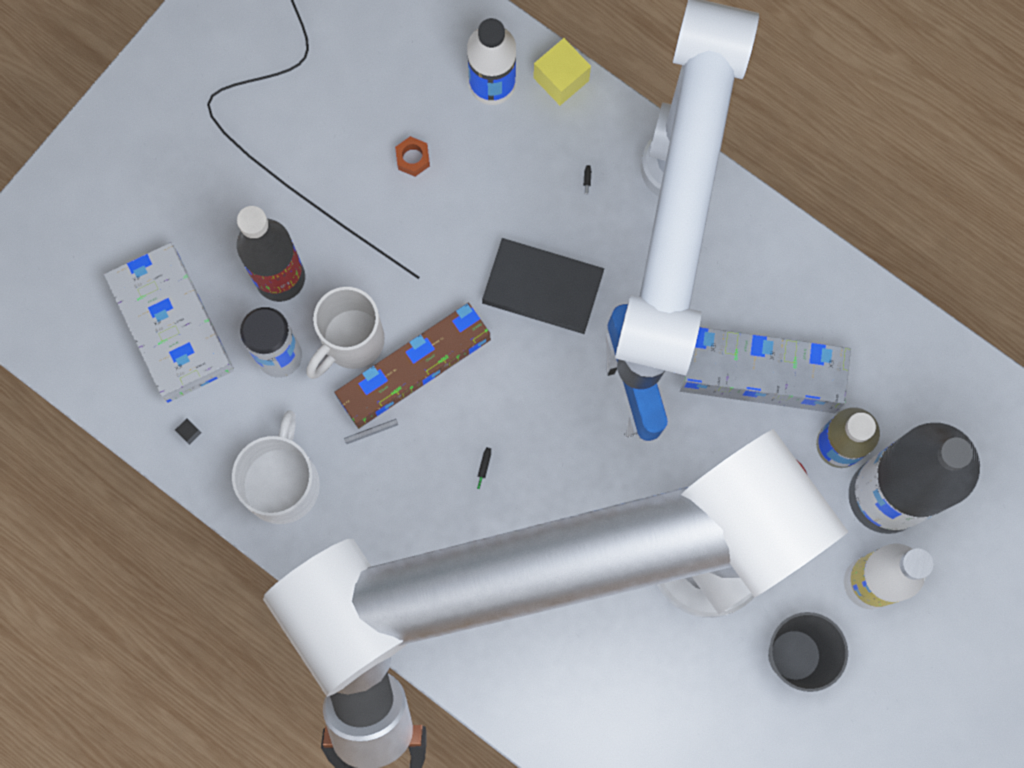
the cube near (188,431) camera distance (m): 1.95
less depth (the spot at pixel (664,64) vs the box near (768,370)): box near (768,370)
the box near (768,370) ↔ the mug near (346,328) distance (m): 0.49
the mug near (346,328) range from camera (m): 2.00
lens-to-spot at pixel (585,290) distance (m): 1.99
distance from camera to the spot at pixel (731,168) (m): 2.04
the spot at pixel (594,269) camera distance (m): 1.99
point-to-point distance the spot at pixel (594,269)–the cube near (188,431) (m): 0.50
